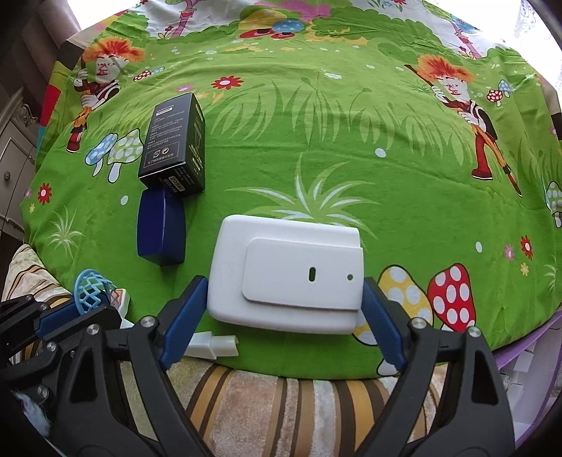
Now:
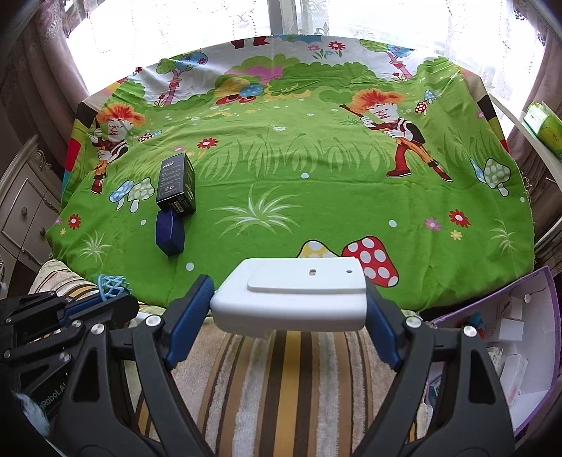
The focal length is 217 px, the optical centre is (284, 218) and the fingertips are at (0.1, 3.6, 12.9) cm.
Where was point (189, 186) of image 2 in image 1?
[196, 149]
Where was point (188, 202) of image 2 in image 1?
[193, 177]
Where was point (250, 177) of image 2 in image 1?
[297, 140]
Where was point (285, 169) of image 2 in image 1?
[350, 137]
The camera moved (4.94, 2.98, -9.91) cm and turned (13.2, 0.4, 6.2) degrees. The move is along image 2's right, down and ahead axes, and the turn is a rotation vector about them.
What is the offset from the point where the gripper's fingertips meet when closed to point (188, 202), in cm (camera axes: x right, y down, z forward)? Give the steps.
Same point in image 1: (193, 177)
Lens distortion: small
With the camera's turn undone = (193, 177) rotated by (-13.2, -0.4, -6.2) degrees = (191, 237)
Shift in y = 237 − 202 = 35 px
Pixels from centre = 237 − 218 = 19 px
Depth = (focal length × move down − pixels from centre × move ahead) / shift = (217 × 2.98 − 19 × (-9.91)) / 35 = (646.66 − (-188.29)) / 35 = 834.95 / 35 = 23.9 cm
Right of the camera ≈ -11.4 cm
Down from the camera ≈ -1.9 cm
From the fingertips = (right, down, depth) − fingertips = (-11.4, -1.9, 23.9) − (0.1, 3.6, 12.9) = (-11.5, -5.5, 11.0) cm
Would closing now pinch that exact spot? no
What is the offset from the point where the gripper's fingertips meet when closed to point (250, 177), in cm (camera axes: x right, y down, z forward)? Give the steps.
Same point in image 1: (297, 140)
Lens distortion: small
With the camera's turn undone = (297, 140) rotated by (-13.2, -0.4, -6.2) degrees = (289, 192)
Shift in x = 289 − 250 = 39 px
Pixels from centre = 289 − 284 = 5 px
Depth = (focal length × move right − pixels from centre × move ahead) / shift = (217 × 4.94 − 5 × (-9.91)) / 39 = (1071.98 − (-49.55)) / 39 = 1121.53 / 39 = 28.8 cm
Right of the camera = (x − centre x) × depth / focal length = (250 − 284) × 28.8 / 217 = -4.5 cm
Down from the camera = (y − centre y) × depth / focal length = (177 − 218) × 28.8 / 217 = -5.4 cm
From the fingertips = (right, down, depth) − fingertips = (-4.5, -5.4, 28.8) − (0.1, 3.6, 12.9) = (-4.6, -9.0, 15.9) cm
Would closing now pinch that exact spot? no
